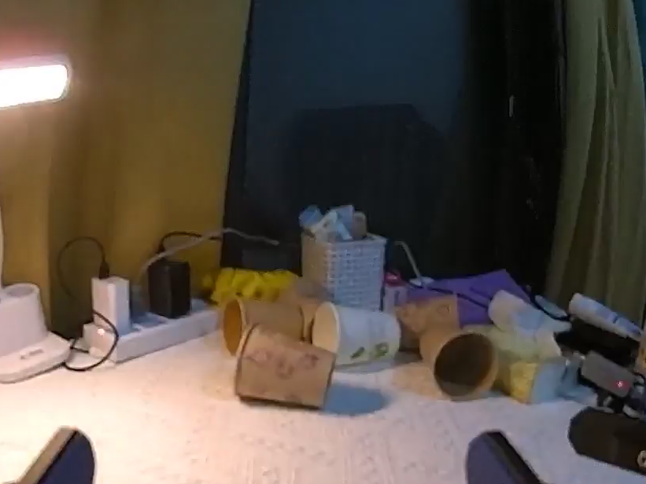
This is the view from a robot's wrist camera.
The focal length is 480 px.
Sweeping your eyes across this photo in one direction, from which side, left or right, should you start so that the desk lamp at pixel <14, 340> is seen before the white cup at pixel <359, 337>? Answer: left
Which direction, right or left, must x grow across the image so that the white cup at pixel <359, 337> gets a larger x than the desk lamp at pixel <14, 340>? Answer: right
